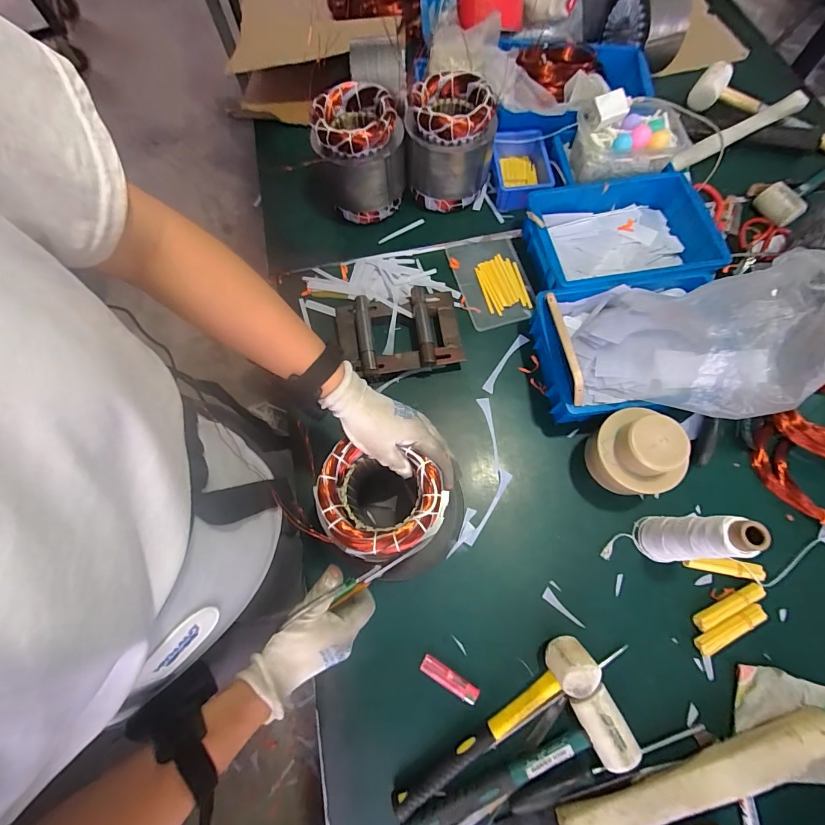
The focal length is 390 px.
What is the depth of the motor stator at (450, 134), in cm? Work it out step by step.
Edge pixels: (449, 72), (449, 212)
Actual span ≈ 24.8 cm
Span in the image = 212 − 72 = 140 px
Depth = focal length × actual span ÷ span in the image = 390 × 24.8 ÷ 140 = 69.1 cm
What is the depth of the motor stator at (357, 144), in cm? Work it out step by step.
Edge pixels: (354, 80), (357, 224)
Actual span ≈ 25.0 cm
Span in the image = √((357 − 354)² + (224 − 80)²) = 144 px
Depth = focal length × actual span ÷ span in the image = 390 × 25.0 ÷ 144 = 67.7 cm
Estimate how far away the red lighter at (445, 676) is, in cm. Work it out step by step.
Edge pixels: (422, 660), (477, 700)
Actual span ≈ 8.7 cm
Span in the image = √((477 − 422)² + (700 − 660)²) = 68 px
Depth = focal length × actual span ÷ span in the image = 390 × 8.7 ÷ 68 = 49.9 cm
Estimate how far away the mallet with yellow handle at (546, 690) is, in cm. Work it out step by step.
Edge pixels: (403, 824), (585, 649)
Actual span ≈ 29.4 cm
Span in the image = √((585 − 403)² + (824 − 649)²) = 252 px
Depth = focal length × actual span ÷ span in the image = 390 × 29.4 ÷ 252 = 45.5 cm
